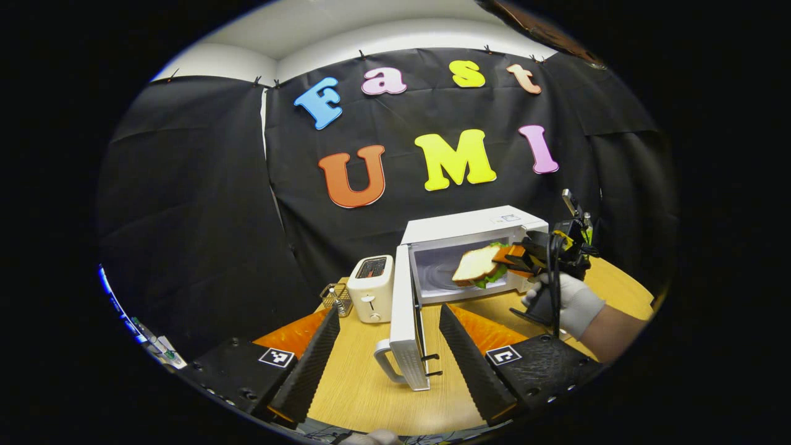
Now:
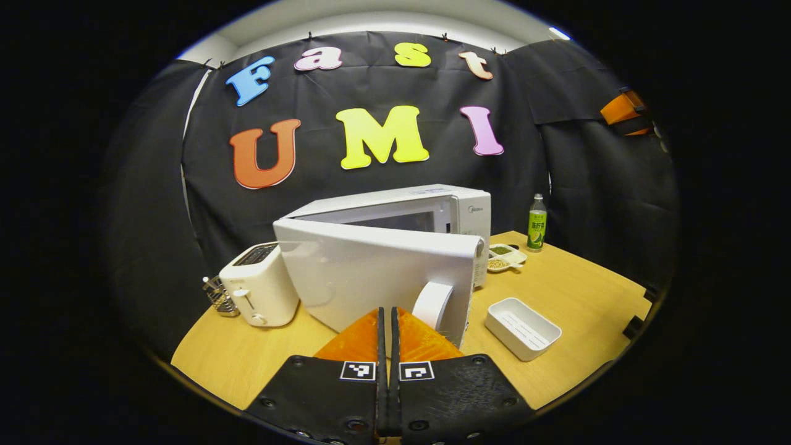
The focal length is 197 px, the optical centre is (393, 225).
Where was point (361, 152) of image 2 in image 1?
[441, 176]
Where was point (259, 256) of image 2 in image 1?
[371, 268]
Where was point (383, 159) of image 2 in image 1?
[459, 181]
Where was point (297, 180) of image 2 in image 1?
[386, 199]
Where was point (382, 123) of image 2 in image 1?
[455, 148]
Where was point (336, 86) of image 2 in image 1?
[408, 112]
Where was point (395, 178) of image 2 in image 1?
[469, 198]
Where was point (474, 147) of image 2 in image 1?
[533, 166]
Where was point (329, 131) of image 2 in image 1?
[411, 156]
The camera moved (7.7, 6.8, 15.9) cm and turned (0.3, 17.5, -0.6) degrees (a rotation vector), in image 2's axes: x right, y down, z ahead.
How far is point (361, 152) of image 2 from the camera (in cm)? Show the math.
Match in image 1: (441, 176)
Lens distortion: too large to triangulate
Depth ≈ 69.9 cm
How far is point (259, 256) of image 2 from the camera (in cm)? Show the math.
Match in image 1: (371, 268)
Lens distortion: too large to triangulate
Depth ≈ 35.4 cm
